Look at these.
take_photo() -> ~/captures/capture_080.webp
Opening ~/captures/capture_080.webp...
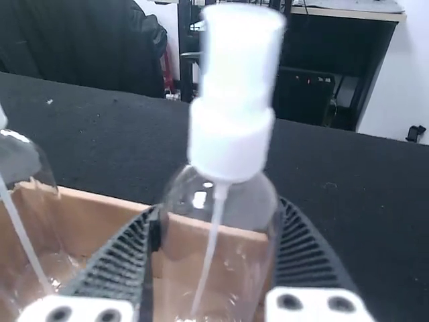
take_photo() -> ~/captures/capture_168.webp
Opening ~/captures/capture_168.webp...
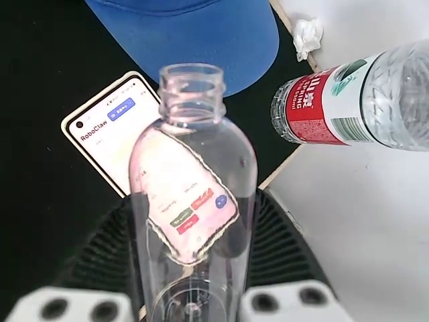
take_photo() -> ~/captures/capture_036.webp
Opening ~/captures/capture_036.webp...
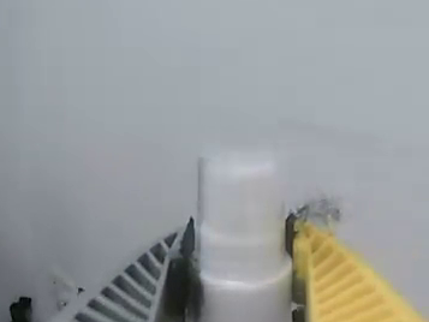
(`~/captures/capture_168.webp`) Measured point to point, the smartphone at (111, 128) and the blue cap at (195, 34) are 10 centimeters apart.
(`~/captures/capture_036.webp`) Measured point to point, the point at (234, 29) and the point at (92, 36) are 39 centimeters apart.
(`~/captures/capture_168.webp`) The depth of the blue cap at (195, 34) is 25 centimeters.
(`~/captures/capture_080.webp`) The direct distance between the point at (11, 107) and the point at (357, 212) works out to 36 centimeters.
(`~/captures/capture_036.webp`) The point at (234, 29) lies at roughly 82 centimeters from the camera.
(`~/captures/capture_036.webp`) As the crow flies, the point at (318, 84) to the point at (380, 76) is 9 centimeters.
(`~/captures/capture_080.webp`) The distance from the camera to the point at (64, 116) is 33 centimeters.
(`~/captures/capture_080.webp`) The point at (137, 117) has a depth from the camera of 33 centimeters.
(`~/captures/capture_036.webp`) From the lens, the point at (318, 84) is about 73 centimeters away.
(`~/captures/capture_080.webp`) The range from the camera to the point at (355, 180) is 25 centimeters.
